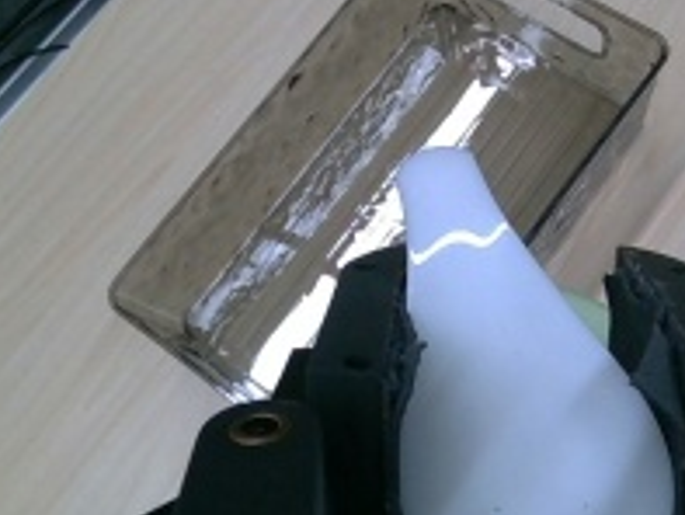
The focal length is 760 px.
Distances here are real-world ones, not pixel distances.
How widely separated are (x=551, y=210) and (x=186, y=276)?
0.20m

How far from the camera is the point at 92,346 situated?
46.2 cm

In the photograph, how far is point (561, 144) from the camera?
427mm

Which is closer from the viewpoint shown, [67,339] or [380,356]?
[380,356]

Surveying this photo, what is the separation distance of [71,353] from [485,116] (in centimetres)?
27.9

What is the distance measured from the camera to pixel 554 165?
42.4 cm

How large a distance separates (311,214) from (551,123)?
0.15m

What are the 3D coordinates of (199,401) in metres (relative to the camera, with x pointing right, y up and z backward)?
(-0.078, -0.081, -0.436)

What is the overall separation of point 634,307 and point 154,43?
46.7 cm

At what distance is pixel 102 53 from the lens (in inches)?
20.58

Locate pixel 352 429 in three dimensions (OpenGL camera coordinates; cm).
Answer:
(0.1, -1.8, -7.8)

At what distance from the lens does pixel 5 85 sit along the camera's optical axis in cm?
132.6

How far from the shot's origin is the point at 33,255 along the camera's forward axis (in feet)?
1.61

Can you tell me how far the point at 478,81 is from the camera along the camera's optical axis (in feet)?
1.48

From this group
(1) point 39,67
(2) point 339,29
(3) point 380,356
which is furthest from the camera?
(1) point 39,67

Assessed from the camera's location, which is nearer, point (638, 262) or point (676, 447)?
point (676, 447)

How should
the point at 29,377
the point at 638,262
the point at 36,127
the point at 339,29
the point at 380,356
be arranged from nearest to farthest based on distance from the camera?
the point at 380,356
the point at 638,262
the point at 339,29
the point at 29,377
the point at 36,127

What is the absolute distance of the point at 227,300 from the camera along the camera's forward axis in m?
0.45

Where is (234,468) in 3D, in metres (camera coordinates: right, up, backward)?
(-0.009, -0.018, -0.068)

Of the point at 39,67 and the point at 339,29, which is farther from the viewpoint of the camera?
the point at 39,67

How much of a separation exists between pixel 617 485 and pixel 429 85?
39.8 centimetres

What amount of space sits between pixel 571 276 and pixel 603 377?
32.7 cm

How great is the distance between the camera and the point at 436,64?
460 mm
